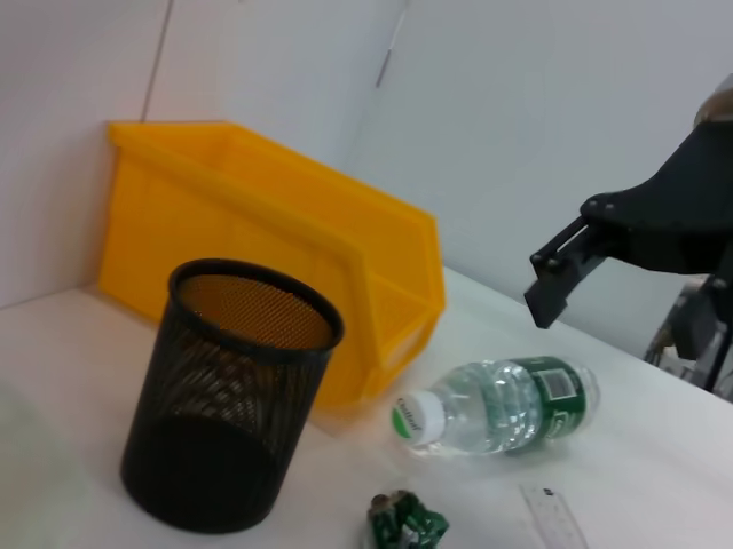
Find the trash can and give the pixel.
(275,230)
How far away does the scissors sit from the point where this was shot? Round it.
The camera can't see the scissors from here.
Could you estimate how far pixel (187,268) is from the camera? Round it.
0.32 m or so.
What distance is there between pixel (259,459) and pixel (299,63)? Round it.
~0.41 m
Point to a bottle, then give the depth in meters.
(504,407), 0.45 m
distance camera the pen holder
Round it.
About 0.30 m.
